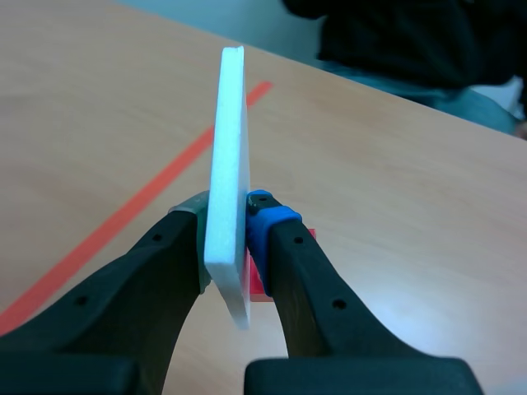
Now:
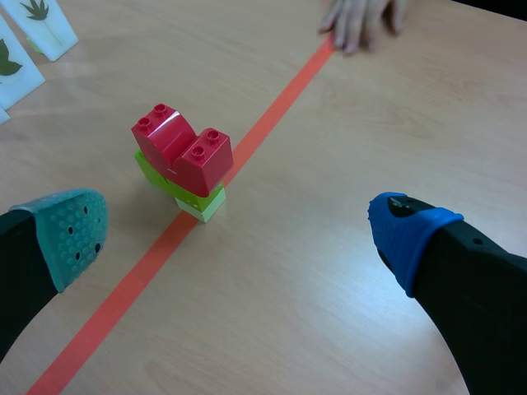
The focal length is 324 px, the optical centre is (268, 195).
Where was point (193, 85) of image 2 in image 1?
[85, 148]
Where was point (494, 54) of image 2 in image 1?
[380, 128]
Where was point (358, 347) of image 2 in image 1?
out of view
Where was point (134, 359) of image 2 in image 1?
out of view
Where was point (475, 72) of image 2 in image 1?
[362, 143]
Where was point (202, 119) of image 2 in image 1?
[85, 183]
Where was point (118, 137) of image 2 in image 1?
out of view
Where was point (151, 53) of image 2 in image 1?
[48, 115]
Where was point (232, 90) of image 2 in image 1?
[124, 154]
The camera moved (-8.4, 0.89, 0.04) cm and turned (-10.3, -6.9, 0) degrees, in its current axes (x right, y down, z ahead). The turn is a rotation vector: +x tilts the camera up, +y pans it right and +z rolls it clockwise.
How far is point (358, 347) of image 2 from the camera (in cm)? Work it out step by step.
Same point in image 1: out of view, so can't triangulate
Estimated depth ≈ 24.7 cm
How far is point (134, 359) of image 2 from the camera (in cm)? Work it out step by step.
Same point in image 1: out of view, so can't triangulate
Estimated depth ≈ 24.2 cm
